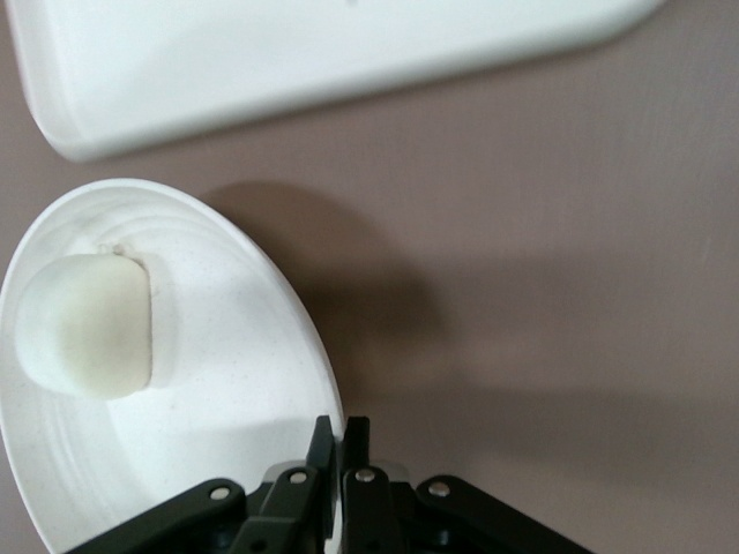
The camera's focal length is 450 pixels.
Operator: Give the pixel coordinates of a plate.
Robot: x=208, y=462
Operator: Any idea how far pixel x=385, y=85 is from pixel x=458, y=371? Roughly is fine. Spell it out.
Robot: Four inches
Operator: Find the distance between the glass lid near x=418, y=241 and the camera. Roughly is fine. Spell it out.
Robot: Not in this picture
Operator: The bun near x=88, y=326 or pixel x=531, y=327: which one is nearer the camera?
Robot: Pixel x=531, y=327
